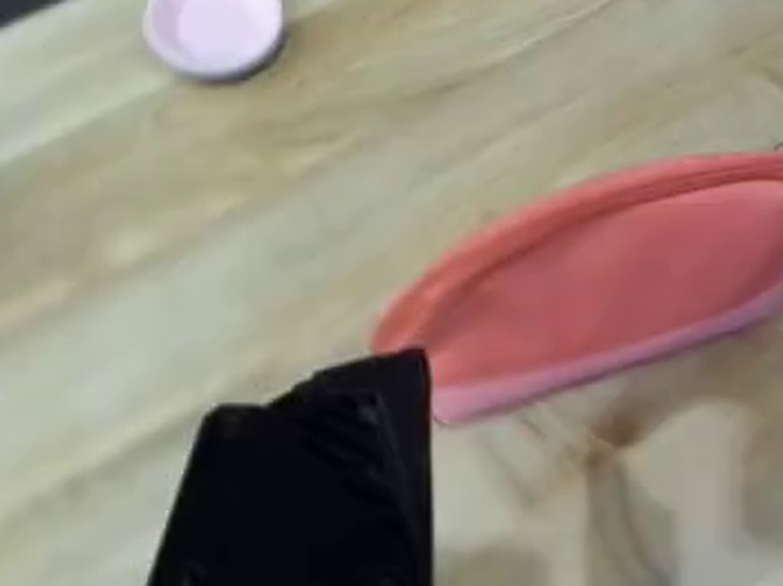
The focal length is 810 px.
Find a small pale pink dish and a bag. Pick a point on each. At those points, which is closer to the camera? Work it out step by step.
Small pale pink dish: pixel (213, 10), depth ≈ 48.7 cm
Bag: pixel (640, 262), depth ≈ 37.2 cm
Comparison: 37.2 < 48.7
Answer: bag
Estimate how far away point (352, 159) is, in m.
0.466
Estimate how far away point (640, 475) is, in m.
0.412
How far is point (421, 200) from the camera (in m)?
0.459
